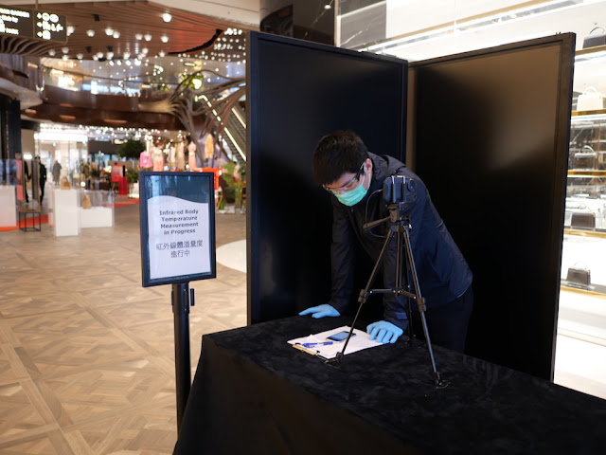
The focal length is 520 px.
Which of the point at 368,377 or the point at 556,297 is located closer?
the point at 368,377

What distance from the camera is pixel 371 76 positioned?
98.9 inches

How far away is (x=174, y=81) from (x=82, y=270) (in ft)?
65.4

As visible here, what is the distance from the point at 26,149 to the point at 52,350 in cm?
2416

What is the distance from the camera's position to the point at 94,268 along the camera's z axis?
6559 millimetres

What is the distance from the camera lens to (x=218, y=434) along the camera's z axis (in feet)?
5.35

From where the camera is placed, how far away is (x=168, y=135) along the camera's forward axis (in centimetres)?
2755

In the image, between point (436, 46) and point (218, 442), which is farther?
point (436, 46)

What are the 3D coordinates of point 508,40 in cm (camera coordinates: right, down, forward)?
(115, -104, 288)

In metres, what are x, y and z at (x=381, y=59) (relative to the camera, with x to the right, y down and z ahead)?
(0.39, -0.83, 2.54)

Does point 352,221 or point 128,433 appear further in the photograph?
point 128,433

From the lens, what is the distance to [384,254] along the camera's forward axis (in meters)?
1.78

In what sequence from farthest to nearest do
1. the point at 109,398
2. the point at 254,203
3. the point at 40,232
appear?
1. the point at 40,232
2. the point at 109,398
3. the point at 254,203

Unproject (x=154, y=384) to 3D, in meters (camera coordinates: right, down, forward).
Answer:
(-0.87, 0.92, 3.02)

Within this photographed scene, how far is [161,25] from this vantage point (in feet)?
29.6

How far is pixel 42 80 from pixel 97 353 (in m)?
15.2

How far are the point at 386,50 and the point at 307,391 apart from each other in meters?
2.63

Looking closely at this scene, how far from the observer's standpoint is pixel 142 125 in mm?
23250

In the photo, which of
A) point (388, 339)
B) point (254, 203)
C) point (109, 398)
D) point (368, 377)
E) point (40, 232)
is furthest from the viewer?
point (40, 232)

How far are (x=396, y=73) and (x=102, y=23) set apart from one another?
26.1ft

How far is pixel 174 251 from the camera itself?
189 centimetres

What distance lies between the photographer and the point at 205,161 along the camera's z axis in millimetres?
21938

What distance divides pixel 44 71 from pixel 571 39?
22.6 metres
